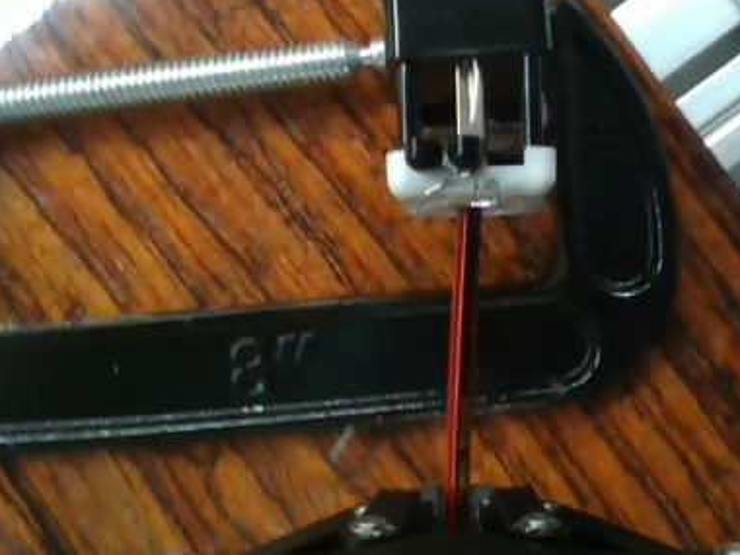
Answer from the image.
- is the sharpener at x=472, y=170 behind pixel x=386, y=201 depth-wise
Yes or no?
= no
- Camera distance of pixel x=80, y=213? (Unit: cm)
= 32.7
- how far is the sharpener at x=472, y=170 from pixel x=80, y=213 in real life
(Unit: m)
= 0.166
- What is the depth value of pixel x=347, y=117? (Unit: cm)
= 31.3
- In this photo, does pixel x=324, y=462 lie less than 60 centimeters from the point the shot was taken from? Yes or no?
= yes
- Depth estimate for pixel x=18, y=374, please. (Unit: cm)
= 31.7
